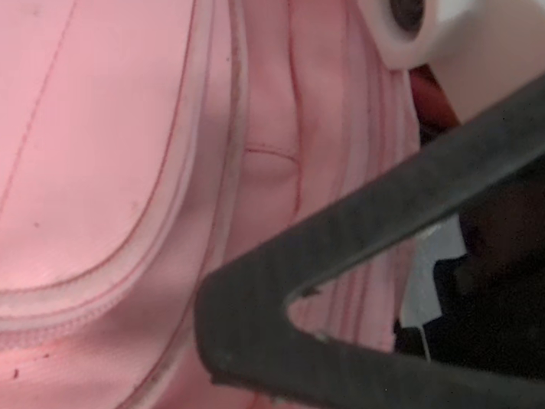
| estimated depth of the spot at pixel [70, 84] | 10.3 cm |
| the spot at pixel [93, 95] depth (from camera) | 10.7 cm |
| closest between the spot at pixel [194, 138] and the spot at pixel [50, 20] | The spot at pixel [50, 20] |
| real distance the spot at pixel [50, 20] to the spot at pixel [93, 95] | 1.7 cm |
